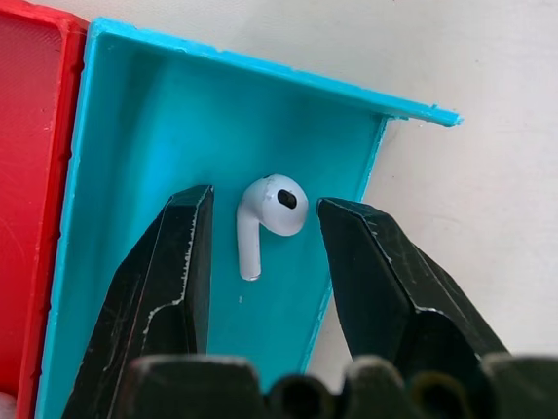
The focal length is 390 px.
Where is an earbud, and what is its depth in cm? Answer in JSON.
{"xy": [264, 217], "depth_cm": 10.1}
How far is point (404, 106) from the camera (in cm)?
7.1
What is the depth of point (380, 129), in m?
0.11
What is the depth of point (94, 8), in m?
0.09
